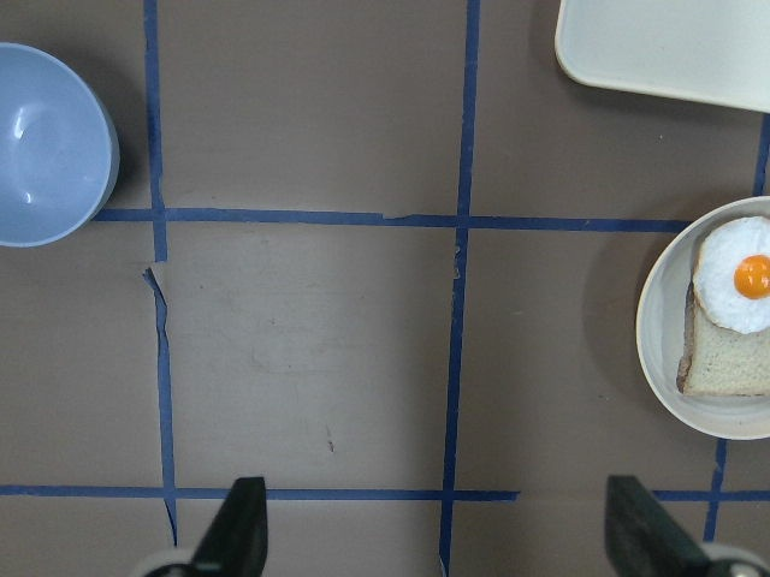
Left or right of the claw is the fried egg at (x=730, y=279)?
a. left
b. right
b.
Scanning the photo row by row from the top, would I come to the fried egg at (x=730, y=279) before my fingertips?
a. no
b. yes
b.
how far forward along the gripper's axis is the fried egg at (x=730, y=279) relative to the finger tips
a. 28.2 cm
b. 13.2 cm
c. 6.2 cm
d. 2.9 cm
a.
